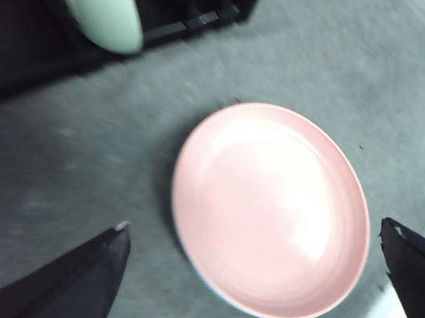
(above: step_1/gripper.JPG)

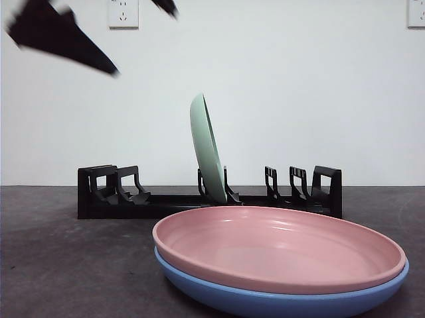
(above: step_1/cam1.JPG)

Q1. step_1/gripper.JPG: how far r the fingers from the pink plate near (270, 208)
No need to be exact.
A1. about 24 centimeters

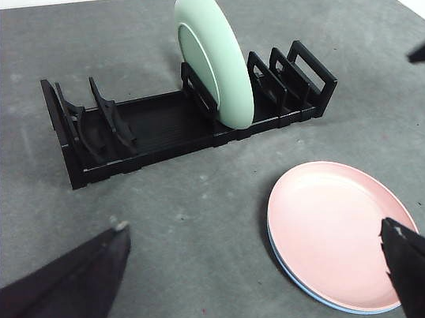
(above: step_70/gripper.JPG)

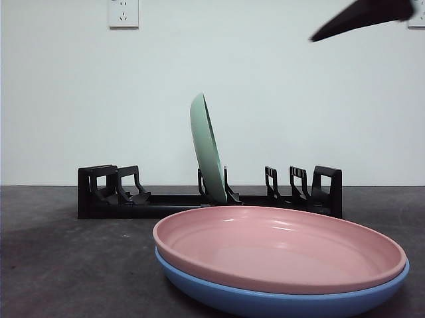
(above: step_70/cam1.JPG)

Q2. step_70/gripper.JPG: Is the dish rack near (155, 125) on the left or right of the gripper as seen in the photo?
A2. left

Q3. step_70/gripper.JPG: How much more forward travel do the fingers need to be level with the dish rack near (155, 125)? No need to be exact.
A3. about 40 centimeters

